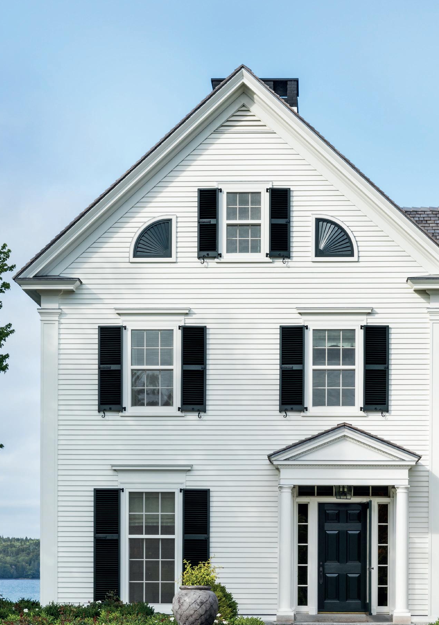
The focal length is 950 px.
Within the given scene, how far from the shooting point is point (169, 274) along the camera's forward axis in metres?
19.0

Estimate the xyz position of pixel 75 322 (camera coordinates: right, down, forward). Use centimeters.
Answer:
(-288, 20, 1906)

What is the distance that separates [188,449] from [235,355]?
2.06 m

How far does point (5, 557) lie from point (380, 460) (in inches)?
441

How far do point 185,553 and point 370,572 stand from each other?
3627mm

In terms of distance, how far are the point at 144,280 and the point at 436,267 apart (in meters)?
5.82

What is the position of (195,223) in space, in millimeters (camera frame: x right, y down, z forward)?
(-474, -1784, 19064)

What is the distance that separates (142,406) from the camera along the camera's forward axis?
1879 cm

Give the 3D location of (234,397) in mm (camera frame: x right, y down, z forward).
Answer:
(296, 1668, 18721)

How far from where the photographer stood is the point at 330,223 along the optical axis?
18929 mm

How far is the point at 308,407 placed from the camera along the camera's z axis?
18.6 metres

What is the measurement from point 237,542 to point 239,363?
3.48 m

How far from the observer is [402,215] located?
18.5 metres

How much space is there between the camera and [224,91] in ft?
61.7

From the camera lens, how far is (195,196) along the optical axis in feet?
62.5

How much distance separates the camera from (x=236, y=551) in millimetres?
18392

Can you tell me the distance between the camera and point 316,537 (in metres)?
18.6

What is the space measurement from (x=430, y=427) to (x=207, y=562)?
16.5ft
